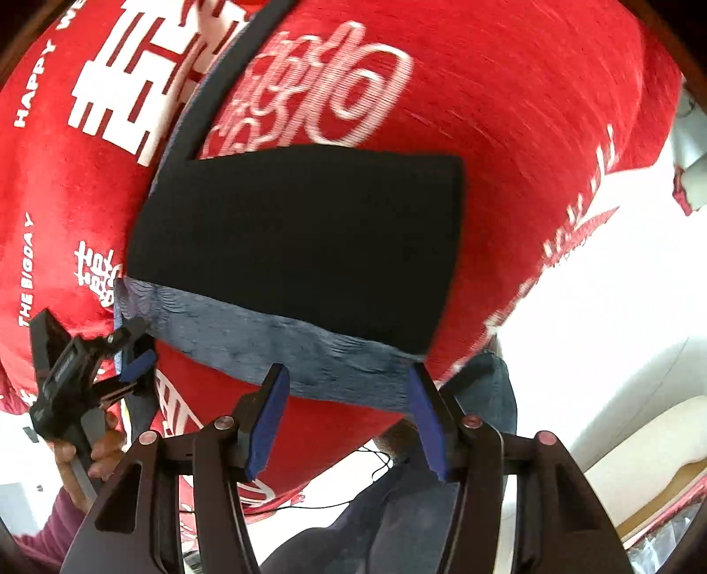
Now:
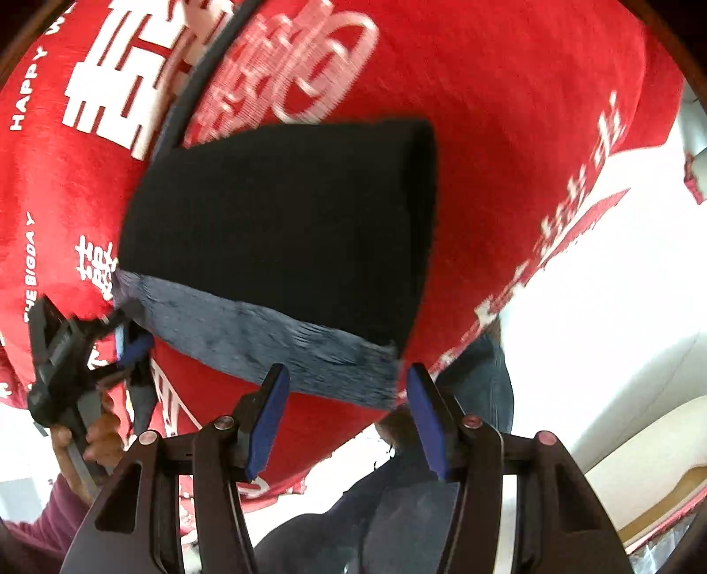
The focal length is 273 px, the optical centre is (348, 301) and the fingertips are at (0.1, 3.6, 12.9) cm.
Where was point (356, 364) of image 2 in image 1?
[388, 372]
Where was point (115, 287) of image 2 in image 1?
[120, 295]
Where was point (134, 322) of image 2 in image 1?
[146, 334]
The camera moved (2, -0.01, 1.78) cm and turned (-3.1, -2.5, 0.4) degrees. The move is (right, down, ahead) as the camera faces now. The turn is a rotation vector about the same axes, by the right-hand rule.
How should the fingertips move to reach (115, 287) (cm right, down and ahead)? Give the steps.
Same point in image 1: (120, 295)
Lens distortion: too large to triangulate
Depth by eye ≈ 20.6 cm
Right of the camera ≈ -24.4 cm
Down from the camera ≈ -1.5 cm
Offset = (right, down, depth) - fingertips = (-24.4, -1.5, 20.6) - (0.1, 3.6, 12.9) = (-24.5, -5.1, 7.7) cm
Would closing now pinch that exact spot? no
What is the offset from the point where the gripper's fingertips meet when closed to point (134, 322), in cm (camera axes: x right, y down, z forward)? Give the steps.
Same point in image 1: (146, 334)
Lens distortion: too large to triangulate
Depth by eye ≈ 20.7 cm
Right of the camera ≈ -21.2 cm
Down from the camera ≈ 2.1 cm
Offset = (right, down, depth) - fingertips = (-21.2, 2.1, 20.7) - (0.1, 3.6, 12.9) = (-21.3, -1.5, 7.8) cm
Would closing now pinch that exact spot? no
